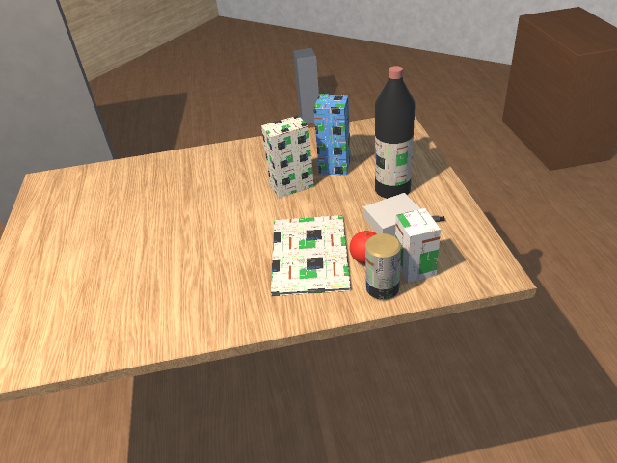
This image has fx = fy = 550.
What distance separates the box at (333,133) from the camera? (Unit: feet) A rough figure will do. Tell me briefly.

I'd say 4 ft.

How far from the camera would you say the bottle at (393,136) is? (Unit: feet) A rough figure will do. Tell me briefly.

4 ft from the camera.

More than 2 ft between the camera and the surface at (338,118)? Reply YES or NO.

YES

How far into the scene is the surface at (271,282), counting from the camera? (Unit: feet) A rough figure will do. Tell me briefly.

About 4 ft.

